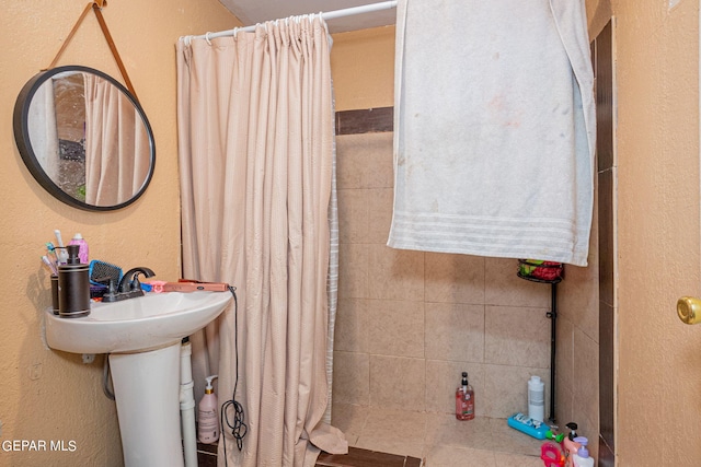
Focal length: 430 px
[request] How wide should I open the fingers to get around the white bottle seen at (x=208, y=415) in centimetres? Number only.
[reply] 7
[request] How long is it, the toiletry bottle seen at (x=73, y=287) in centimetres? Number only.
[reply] 18
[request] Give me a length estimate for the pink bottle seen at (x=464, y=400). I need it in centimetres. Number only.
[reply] 20
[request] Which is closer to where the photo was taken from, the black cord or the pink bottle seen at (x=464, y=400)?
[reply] black cord
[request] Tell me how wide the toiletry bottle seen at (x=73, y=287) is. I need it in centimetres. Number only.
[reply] 8
